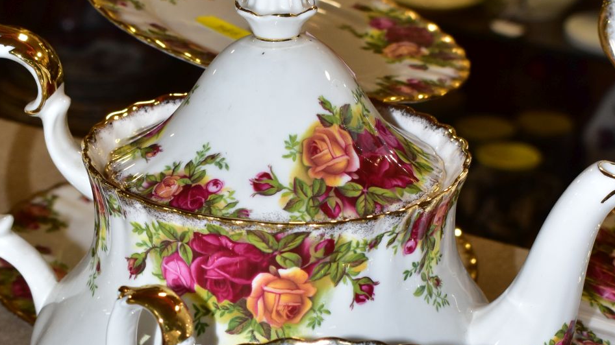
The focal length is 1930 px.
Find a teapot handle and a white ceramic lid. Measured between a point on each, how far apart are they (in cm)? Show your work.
Teapot handle: pixel (55, 139), depth: about 68.1 cm
White ceramic lid: pixel (278, 127), depth: about 63.5 cm
Offset in the image plane: about 7.8 cm
Depth offset = 68.1 - 63.5 = 4.6 cm
Distance = sqrt(offset in the image plane^2 + depth offset^2) = sqrt(7.8^2 + 4.6^2) = 9.1 cm
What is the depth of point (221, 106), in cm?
64.0
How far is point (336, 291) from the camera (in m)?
0.627
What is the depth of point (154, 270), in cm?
63.6
